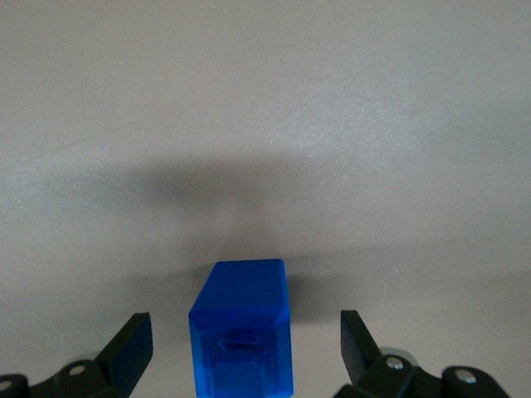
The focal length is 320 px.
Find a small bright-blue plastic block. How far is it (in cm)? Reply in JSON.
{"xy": [238, 317], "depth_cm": 14.4}
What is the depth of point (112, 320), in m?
0.213
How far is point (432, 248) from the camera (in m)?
0.203
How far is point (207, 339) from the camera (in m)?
0.142
